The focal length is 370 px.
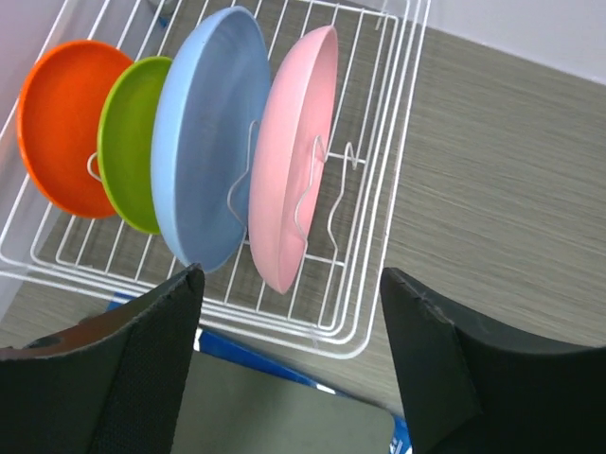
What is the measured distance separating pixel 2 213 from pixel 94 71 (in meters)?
0.158

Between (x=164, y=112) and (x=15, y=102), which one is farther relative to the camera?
(x=15, y=102)

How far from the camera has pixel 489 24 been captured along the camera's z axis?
0.424m

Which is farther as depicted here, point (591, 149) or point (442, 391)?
point (591, 149)

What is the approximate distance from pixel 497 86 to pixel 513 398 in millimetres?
464

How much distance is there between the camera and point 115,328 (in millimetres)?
83

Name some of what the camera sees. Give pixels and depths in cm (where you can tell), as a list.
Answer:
- wire dish rack (389, 202)
- lime green plate (128, 143): 28.7 cm
- pink plate (294, 161)
- orange plate (62, 124): 29.6 cm
- light blue plate (204, 132)

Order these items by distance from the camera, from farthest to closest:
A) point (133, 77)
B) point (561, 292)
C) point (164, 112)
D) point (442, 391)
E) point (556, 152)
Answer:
point (556, 152) → point (561, 292) → point (133, 77) → point (164, 112) → point (442, 391)

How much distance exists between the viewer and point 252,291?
369mm

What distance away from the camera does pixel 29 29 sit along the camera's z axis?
0.306m

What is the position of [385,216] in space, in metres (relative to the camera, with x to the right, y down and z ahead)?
(0.086, -0.014, 0.391)

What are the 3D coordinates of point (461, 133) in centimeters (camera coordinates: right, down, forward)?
(17.8, -10.8, 41.8)

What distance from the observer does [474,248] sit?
0.387m

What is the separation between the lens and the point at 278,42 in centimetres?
44.1

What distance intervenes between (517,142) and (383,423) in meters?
0.333

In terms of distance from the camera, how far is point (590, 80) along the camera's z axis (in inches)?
17.27

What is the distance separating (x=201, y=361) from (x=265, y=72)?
0.272 m

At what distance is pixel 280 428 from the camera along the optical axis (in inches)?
12.96
